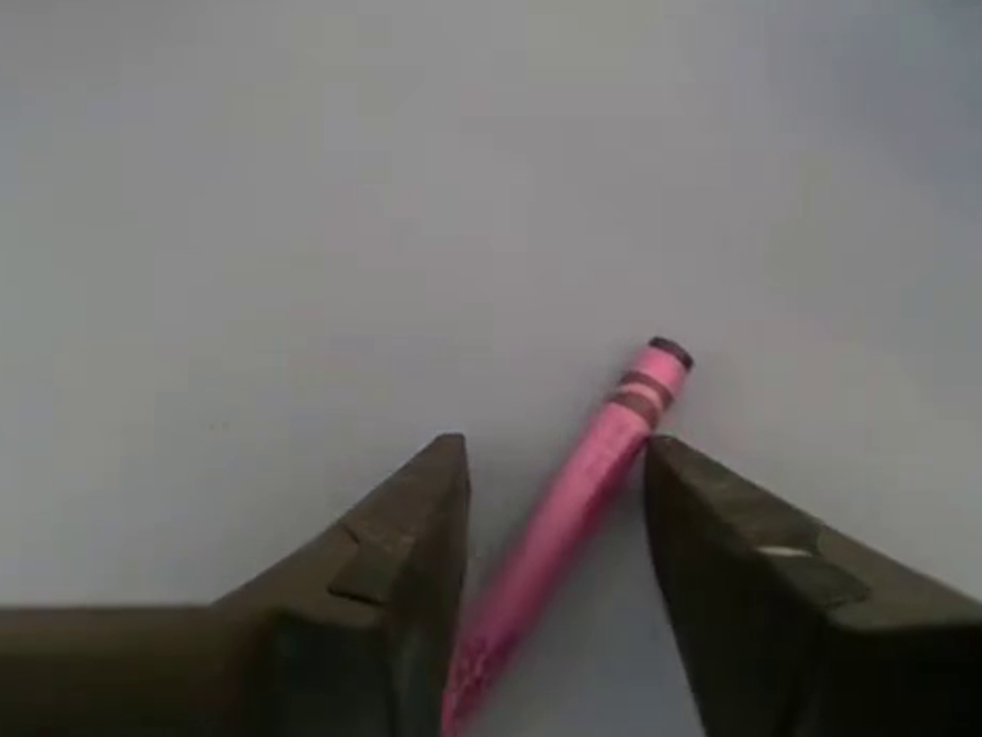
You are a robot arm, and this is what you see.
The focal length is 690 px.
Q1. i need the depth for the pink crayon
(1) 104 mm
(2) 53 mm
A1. (1) 104 mm

